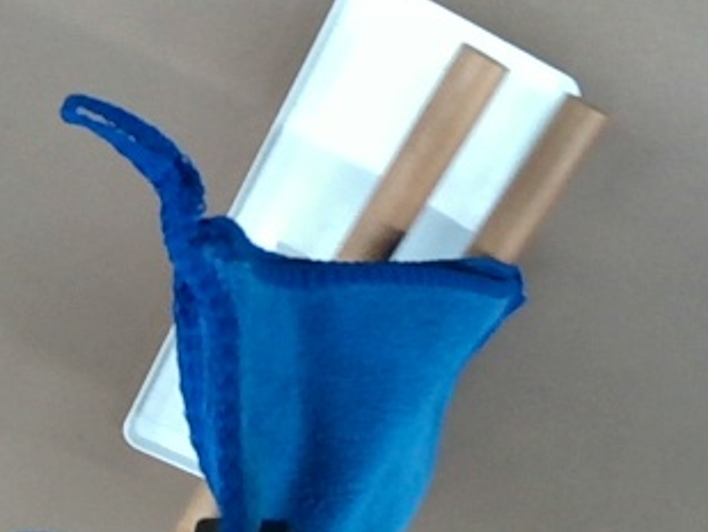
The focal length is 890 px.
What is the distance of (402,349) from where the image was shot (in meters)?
0.228

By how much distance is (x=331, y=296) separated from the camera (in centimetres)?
21.4

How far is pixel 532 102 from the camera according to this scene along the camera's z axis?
0.374m

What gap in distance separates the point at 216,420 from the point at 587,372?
0.936 feet

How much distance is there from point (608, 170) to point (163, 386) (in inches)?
8.77

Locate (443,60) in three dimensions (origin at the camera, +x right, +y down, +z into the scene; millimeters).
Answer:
(36, -84, 368)

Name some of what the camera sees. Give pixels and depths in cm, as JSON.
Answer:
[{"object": "rack", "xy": [347, 90], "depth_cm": 37.0}, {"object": "towel", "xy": [335, 400], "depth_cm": 21.0}]

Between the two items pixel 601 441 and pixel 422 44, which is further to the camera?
pixel 601 441

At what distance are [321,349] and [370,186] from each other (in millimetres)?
183

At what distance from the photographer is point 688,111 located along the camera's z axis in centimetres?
38.3

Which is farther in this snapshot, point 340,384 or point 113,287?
point 113,287

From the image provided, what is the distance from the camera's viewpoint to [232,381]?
0.565 ft

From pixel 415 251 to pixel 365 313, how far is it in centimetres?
17.1

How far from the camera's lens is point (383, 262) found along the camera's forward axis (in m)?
0.240

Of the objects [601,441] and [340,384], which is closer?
[340,384]

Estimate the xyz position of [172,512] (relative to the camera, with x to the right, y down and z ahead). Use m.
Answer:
(-0.091, 0.124, 0.439)

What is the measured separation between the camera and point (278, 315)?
0.648 ft

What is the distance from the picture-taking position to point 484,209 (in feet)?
1.275
